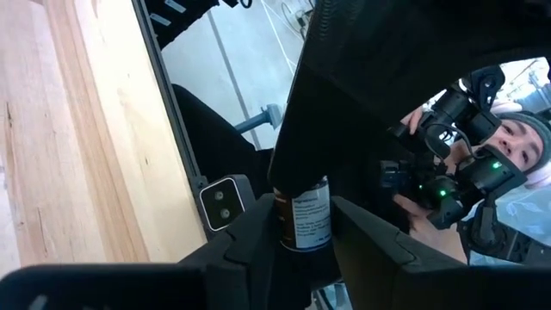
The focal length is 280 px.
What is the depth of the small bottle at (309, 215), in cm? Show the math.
True span ~ 1.7 cm
Endpoints: (280, 220), (330, 212)
Apparent span = sqrt((330 - 280)**2 + (220 - 212)**2) = 51 px
Distance from the camera = focal length * true span / apparent span = 280 * 1.7 / 51 = 9.3 cm
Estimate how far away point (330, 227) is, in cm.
9.6
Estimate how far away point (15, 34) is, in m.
0.200
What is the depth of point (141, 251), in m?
0.213
